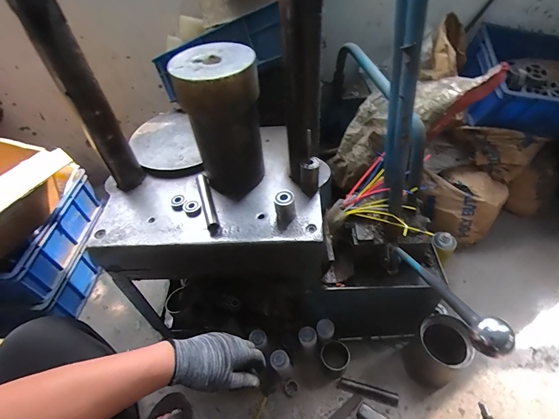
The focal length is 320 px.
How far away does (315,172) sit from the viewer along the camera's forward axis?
63.2 cm

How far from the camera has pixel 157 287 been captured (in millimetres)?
1020

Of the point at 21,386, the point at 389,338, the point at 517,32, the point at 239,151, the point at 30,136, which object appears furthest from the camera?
the point at 30,136

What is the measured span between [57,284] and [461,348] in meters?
1.052

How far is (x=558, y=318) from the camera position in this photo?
2.877 ft

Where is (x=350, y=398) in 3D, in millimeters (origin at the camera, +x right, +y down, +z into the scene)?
(174, 466, 783)

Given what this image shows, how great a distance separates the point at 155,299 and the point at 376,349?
68.9cm

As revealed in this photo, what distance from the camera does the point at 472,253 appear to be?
1.041 metres

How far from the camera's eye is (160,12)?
3.313ft

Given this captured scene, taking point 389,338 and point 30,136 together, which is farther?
point 30,136

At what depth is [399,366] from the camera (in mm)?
830

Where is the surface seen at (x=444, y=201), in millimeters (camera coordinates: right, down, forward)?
(511, -25, 993)

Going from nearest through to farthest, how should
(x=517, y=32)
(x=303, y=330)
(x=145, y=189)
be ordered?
(x=145, y=189), (x=303, y=330), (x=517, y=32)

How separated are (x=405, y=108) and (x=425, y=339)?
52.8cm

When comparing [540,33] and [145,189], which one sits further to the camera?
[540,33]

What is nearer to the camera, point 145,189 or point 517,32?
point 145,189

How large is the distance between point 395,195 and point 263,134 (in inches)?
13.99

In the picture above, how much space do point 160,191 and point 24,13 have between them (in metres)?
0.364

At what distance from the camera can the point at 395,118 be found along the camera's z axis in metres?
0.551

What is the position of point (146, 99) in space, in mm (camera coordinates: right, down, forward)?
(-515, -425, 1236)

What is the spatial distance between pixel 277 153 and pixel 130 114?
755mm

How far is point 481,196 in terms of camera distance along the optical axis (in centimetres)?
96.6

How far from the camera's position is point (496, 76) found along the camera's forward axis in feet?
2.151
